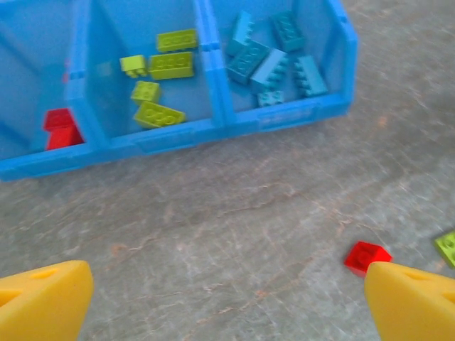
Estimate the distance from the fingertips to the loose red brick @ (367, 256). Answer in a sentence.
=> The loose red brick @ (367, 256) is 24.5 cm away.
